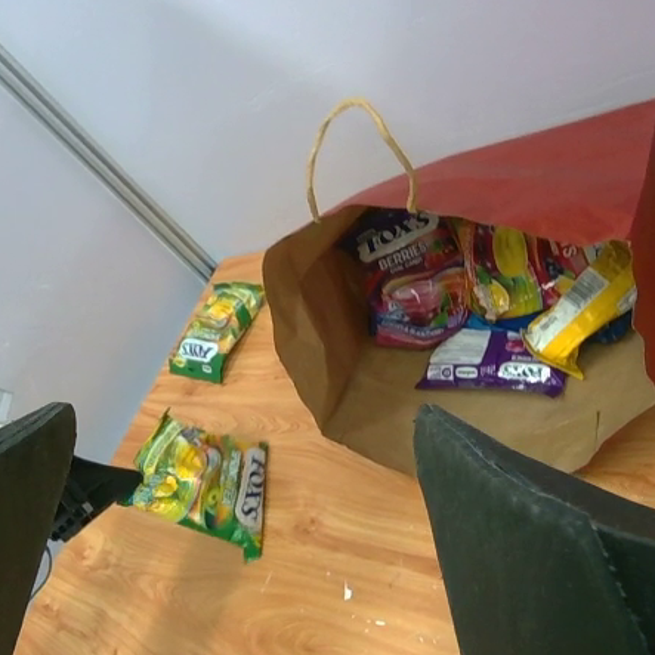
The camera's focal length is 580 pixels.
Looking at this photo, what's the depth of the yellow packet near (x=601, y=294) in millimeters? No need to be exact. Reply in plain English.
The camera sees the yellow packet near (x=601, y=294) at a depth of 453 millimetres.
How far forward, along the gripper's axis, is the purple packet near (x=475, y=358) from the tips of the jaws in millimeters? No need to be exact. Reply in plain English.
Ignoring sideways offset, the purple packet near (x=475, y=358) is ahead of the fingertips along the approach axis by 259 millimetres.
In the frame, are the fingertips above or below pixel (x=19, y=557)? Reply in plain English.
In the frame, the fingertips are above pixel (x=19, y=557).
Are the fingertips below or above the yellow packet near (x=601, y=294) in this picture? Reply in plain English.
In the picture, the fingertips are below the yellow packet near (x=601, y=294).
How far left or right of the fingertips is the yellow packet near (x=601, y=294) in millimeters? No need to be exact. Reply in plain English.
Taken left-right from the claw, the yellow packet near (x=601, y=294) is located 272 millimetres right.
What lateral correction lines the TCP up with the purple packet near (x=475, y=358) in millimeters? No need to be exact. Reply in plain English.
The TCP must translate sideways to align with the purple packet near (x=475, y=358), by 203 millimetres right.
